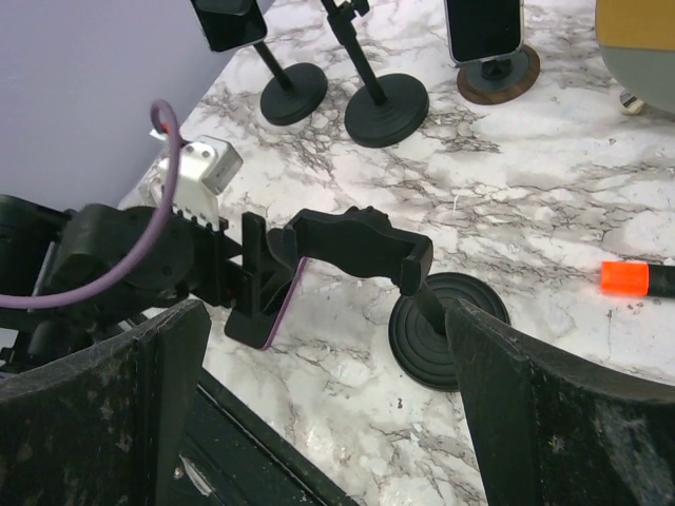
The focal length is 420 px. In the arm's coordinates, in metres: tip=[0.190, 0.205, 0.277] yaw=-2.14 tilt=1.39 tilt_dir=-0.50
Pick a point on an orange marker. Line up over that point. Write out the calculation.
Orange marker: at (629, 278)
Where the gripper would land: (456, 412)
Gap right in the picture ≈ 0.157 m
Gap up in the picture ≈ 0.089 m
Picture right, in the arm's axes = (cos(yaw), sin(yaw)) = (cos(-2.14), sin(-2.14)) = (-0.539, -0.842)
Picture up, in the arm's axes = (-sin(yaw), cos(yaw)) = (0.842, -0.539)
Move = gap right * picture right + gap up * picture up = 0.157 * (-0.539, -0.842) + 0.089 * (0.842, -0.539) = (-0.010, -0.180) m
New position = tip + move = (0.190, 0.205) + (-0.010, -0.180) = (0.180, 0.025) m
Length of the move = sqrt((-0.010)^2 + (-0.180)^2) = 0.180 m
Lined up to begin with (within 0.02 m)? 0.180 >= 0.02, so no
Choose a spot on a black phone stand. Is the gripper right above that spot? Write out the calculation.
Black phone stand: at (387, 110)
Where the gripper would land: (456, 412)
Gap right in the picture ≈ -0.028 m
Gap up in the picture ≈ 0.359 m
Picture right, in the arm's axes = (cos(yaw), sin(yaw)) = (cos(-2.14), sin(-2.14)) = (-0.539, -0.842)
Picture up, in the arm's axes = (-sin(yaw), cos(yaw)) = (0.842, -0.539)
Move = gap right * picture right + gap up * picture up = -0.028 * (-0.539, -0.842) + 0.359 * (0.842, -0.539) = (0.317, -0.170) m
New position = tip + move = (0.190, 0.205) + (0.317, -0.170) = (0.507, 0.035) m
Length of the move = sqrt(0.317^2 + (-0.170)^2) = 0.360 m
Lined up (within 0.02 m)? 0.360 >= 0.02, so no
